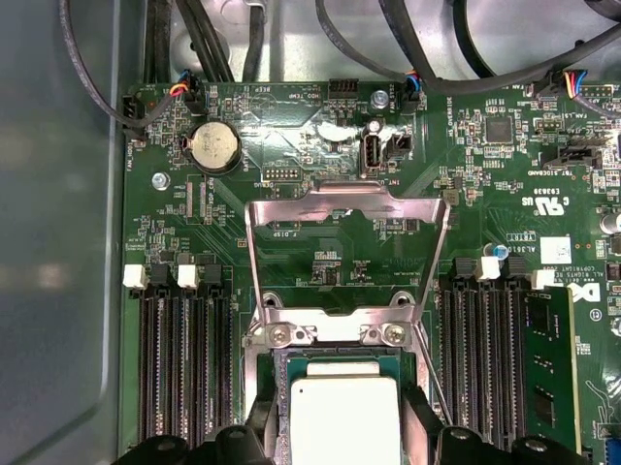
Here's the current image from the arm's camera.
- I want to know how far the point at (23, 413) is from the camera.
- Looks like 0.109 meters.
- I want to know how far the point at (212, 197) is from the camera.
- Looks like 0.164 meters.
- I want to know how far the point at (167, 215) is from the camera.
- Looks like 0.163 meters.
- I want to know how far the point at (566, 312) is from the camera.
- Looks like 0.131 meters.
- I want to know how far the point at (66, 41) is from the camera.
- Looks like 0.130 meters.
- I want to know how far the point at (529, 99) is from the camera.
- Looks like 0.167 meters.
